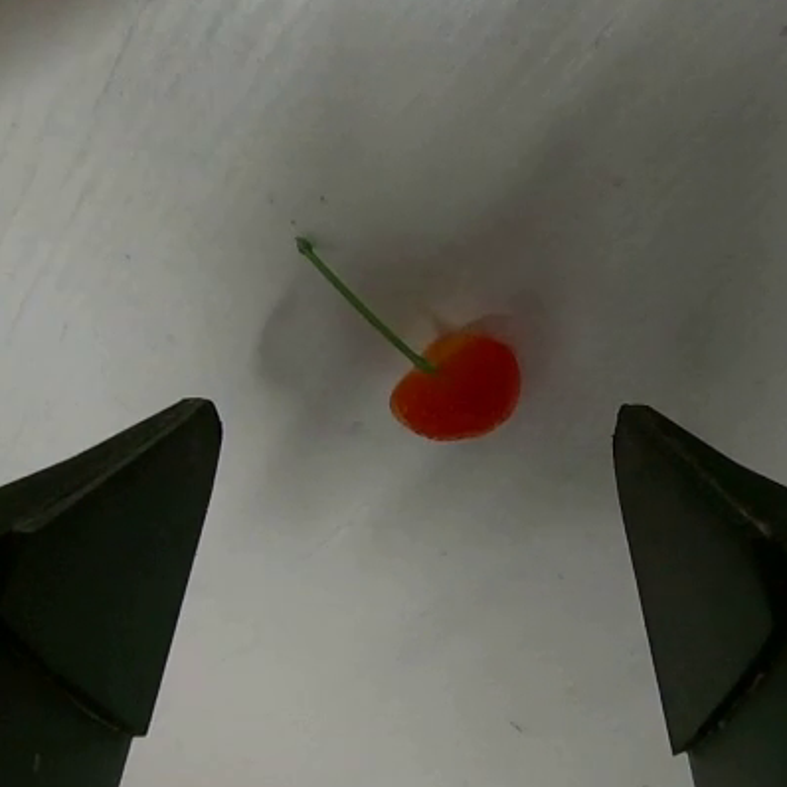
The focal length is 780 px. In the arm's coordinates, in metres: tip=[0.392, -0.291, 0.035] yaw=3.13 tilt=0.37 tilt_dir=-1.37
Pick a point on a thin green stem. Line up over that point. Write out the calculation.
Thin green stem: at (422, 364)
Spot straight below the gripper: (414, 410)
Gap right in the picture ≈ 0.001 m
Gap up in the picture ≈ 0.007 m
Picture right, in the arm's axes = (cos(yaw), sin(yaw)) = (cos(3.13), sin(3.13)) = (-1.000, 0.012)
Picture up, in the arm's axes = (-sin(yaw), cos(yaw)) = (-0.012, -1.000)
Move = gap right * picture right + gap up * picture up = 0.001 * (-1.000, 0.012) + 0.007 * (-0.012, -1.000) = (-0.001, -0.007) m
New position = tip + move = (0.392, -0.291) + (-0.001, -0.007) = (0.391, -0.298) m
Length of the move = sqrt((-0.001)^2 + (-0.007)^2) = 0.007 m
Lined up to begin with (within 0.02 m)? 0.007 < 0.02, so yes
